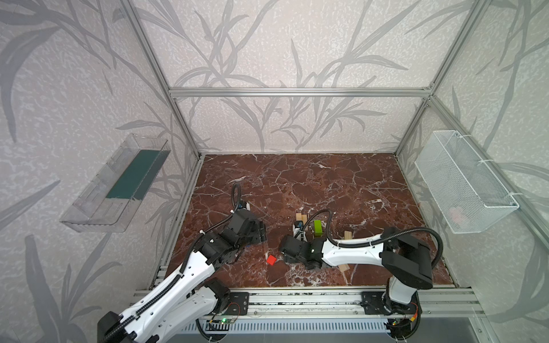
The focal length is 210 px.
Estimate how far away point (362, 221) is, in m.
0.963
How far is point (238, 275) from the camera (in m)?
0.817
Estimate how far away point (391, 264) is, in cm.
44.4
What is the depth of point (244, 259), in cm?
85.6
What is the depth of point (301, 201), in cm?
103.3
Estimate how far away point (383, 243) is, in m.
0.483
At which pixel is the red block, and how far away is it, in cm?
(271, 259), 84.9 cm
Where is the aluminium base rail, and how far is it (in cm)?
(308, 303), 76.6 cm
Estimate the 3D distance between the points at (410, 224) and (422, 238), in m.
0.074
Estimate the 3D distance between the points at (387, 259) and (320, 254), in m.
0.193
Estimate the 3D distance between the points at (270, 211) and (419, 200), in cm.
77.0
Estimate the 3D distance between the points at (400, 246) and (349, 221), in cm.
45.3
